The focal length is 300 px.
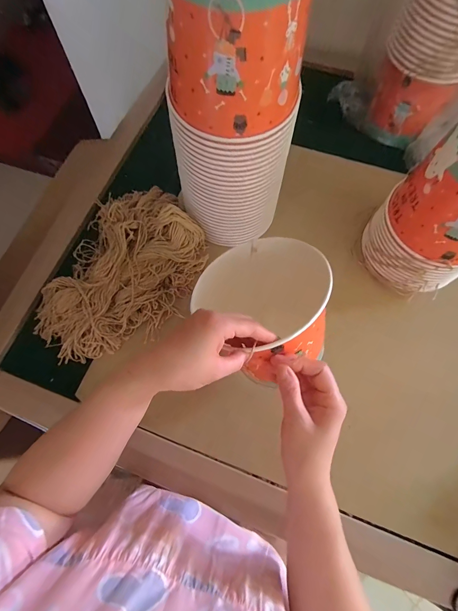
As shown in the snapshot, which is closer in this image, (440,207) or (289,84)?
(289,84)

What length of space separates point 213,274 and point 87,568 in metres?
0.318

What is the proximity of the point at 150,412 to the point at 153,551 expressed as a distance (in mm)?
185

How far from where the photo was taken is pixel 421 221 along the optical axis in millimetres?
415

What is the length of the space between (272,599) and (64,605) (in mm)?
191

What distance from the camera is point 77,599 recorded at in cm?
21.3

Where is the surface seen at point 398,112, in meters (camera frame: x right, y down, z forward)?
(0.309, -0.350, 0.592)

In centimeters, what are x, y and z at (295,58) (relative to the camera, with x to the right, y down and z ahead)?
(6.5, -24.2, 32.1)

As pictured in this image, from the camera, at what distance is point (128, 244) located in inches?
19.09

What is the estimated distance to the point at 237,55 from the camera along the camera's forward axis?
0.944 ft

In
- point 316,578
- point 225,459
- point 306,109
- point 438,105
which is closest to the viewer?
point 316,578

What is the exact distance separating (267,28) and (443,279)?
0.409 metres

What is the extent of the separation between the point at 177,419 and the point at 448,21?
27.12 inches

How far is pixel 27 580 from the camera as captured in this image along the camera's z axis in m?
0.217

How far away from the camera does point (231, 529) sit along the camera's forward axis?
1.203ft

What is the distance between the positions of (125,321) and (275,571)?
37.9 centimetres

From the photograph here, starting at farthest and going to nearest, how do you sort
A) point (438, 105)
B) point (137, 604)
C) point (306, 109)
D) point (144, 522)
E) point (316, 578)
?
1. point (306, 109)
2. point (438, 105)
3. point (144, 522)
4. point (316, 578)
5. point (137, 604)

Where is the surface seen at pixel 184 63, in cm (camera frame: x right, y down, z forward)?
(-4.4, -23.3, 31.2)

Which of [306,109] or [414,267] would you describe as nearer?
[414,267]

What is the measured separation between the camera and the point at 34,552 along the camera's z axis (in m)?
0.249

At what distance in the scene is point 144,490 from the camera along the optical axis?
14.89 inches

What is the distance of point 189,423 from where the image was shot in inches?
17.66

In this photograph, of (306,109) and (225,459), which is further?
(306,109)
